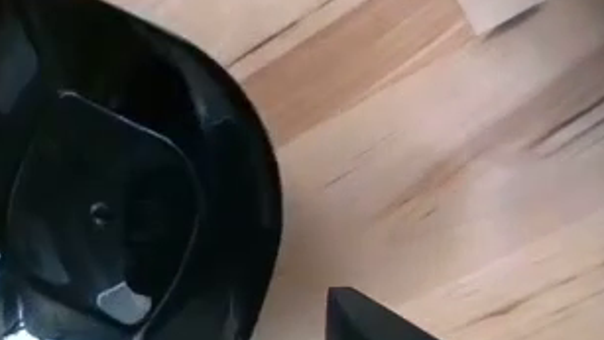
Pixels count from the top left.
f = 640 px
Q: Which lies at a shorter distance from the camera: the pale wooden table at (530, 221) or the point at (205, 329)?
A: The point at (205, 329).
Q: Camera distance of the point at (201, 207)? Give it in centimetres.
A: 13.6 cm.
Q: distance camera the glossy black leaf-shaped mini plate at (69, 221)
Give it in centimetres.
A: 13.7 cm.
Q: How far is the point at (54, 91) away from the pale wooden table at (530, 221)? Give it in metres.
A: 0.106 m.
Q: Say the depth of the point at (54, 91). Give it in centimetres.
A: 13.5 cm.
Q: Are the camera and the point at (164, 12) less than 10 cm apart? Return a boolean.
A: False
